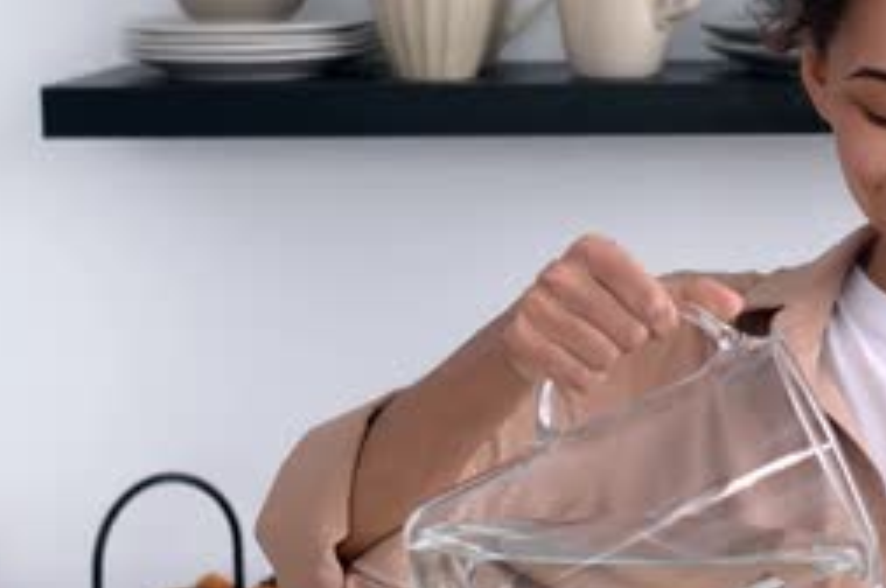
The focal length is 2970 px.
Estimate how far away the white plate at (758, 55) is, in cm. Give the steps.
Opposite edges: (713, 53), (797, 59)
Actual size ≈ 6.4 cm
Apparent size = √((797 - 713)² + (59 - 53)²) = 84 px
Distance = focal length · actual size / apparent size = 2970 · 6.4 / 84 = 226.3 cm
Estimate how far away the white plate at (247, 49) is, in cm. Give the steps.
Opposite edges: (128, 56), (368, 48)
Actual size ≈ 18.1 cm
Apparent size = √((368 - 128)² + (56 - 48)²) = 240 px
Distance = focal length · actual size / apparent size = 2970 · 18.1 / 240 = 224.0 cm
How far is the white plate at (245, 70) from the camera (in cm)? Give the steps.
Opposite edges: (142, 65), (349, 62)
Actual size ≈ 15.7 cm
Apparent size = √((349 - 142)² + (65 - 62)²) = 207 px
Distance = focal length · actual size / apparent size = 2970 · 15.7 / 207 = 225.3 cm
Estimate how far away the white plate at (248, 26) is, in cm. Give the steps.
Opposite edges: (127, 26), (374, 26)
Actual size ≈ 18.7 cm
Apparent size = 374 - 127 = 247 px
Distance = focal length · actual size / apparent size = 2970 · 18.7 / 247 = 224.9 cm
